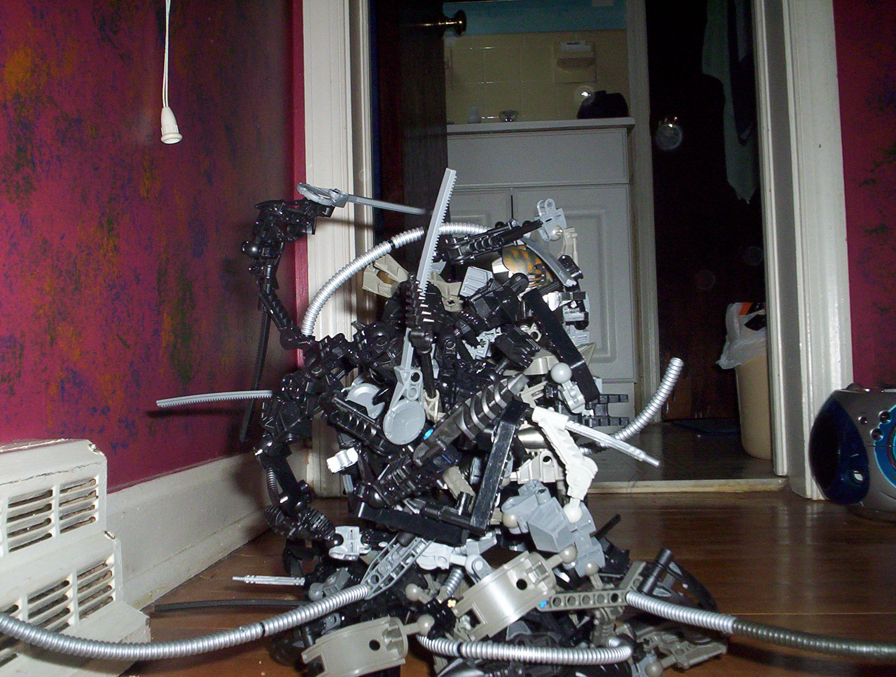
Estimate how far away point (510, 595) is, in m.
0.46
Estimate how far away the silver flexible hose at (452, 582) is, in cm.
55.7
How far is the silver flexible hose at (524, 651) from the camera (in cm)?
44.1
